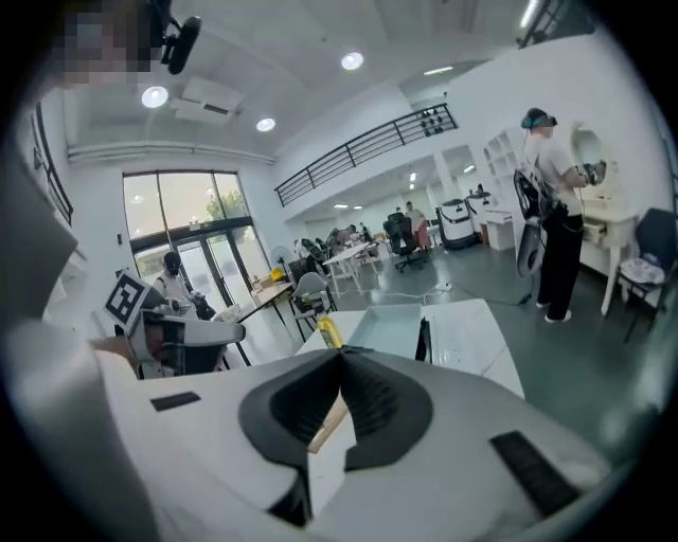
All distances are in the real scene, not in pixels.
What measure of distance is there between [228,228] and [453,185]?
6.352 meters

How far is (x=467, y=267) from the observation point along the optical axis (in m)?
2.223

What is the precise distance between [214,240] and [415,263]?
17.276 feet

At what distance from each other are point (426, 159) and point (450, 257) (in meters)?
2.781

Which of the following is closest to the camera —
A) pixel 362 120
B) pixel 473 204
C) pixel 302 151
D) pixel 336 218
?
pixel 473 204

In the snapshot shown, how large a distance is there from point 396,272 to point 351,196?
3.179m

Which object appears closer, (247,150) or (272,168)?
(247,150)

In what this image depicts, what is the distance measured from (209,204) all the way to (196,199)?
1.302 ft

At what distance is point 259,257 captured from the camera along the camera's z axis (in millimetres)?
4825

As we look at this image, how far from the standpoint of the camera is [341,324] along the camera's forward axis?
0.690m

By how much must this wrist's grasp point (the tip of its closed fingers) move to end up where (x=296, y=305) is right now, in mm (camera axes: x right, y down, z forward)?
(-522, 401, 1773)

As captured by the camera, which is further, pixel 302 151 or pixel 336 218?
pixel 336 218

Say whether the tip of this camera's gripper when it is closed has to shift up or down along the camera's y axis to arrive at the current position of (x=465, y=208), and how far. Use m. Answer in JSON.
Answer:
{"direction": "up", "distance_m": 1.376}

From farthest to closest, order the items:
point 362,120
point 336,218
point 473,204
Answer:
1. point 336,218
2. point 362,120
3. point 473,204

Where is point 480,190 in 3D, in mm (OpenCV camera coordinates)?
(3095, -1722, 2615)

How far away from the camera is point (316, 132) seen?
4214 millimetres

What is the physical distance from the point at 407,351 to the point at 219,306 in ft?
15.643

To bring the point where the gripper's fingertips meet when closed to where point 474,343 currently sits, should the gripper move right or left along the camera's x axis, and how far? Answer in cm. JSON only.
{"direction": "right", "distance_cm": 36.7}

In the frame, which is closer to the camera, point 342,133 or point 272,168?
point 342,133

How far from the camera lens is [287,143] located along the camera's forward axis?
4663mm

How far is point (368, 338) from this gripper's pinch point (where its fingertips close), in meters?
0.364

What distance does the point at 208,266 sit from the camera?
11.657ft

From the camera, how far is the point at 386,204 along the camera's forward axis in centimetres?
515.2

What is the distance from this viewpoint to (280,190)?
5459 millimetres

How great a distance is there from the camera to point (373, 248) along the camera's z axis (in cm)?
470.7

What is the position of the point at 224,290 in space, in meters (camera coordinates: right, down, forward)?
(-3.157, 0.612, 3.794)

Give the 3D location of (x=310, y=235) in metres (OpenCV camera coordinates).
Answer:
(-1.197, -1.375, 6.548)
